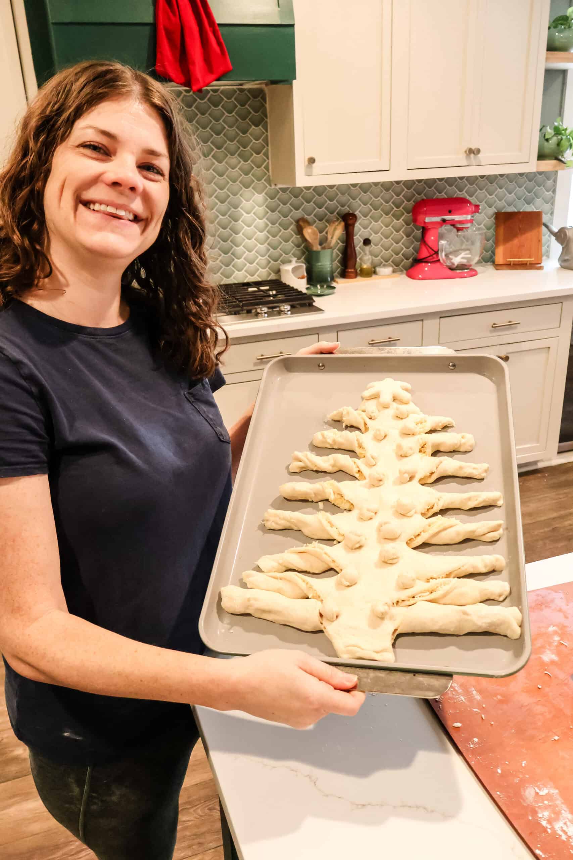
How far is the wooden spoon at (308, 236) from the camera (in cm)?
318.9
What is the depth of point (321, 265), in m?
3.180
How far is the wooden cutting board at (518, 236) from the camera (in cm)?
350.0
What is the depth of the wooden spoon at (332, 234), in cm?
321.5
